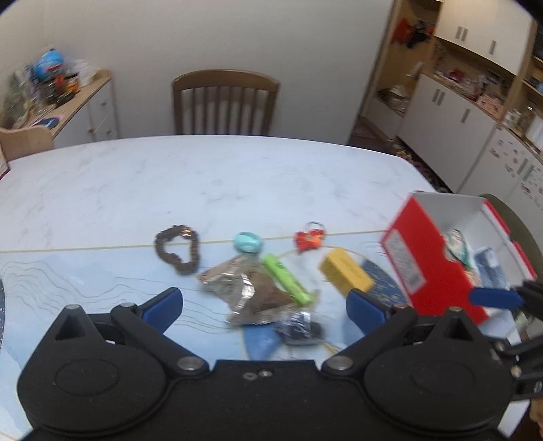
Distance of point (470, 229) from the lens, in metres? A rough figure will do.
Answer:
0.44 metres
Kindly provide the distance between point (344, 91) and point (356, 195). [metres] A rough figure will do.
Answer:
0.99 metres
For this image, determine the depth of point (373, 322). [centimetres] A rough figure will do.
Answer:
10 centimetres
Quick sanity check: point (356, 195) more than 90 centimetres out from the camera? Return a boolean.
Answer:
false
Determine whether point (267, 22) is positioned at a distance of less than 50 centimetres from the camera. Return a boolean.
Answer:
false
